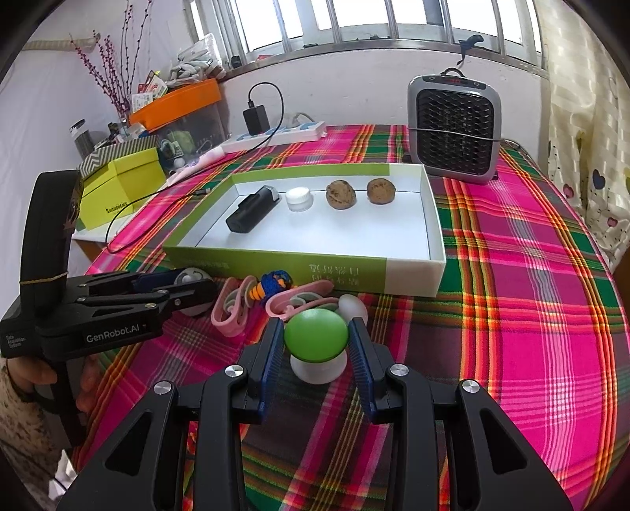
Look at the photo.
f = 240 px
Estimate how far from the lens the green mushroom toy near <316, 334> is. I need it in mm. 118
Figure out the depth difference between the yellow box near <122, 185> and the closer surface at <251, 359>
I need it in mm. 281
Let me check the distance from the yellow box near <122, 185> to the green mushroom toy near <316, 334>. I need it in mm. 511
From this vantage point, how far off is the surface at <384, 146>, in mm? 372
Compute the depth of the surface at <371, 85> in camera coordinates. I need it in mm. 464
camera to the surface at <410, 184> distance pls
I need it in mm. 241
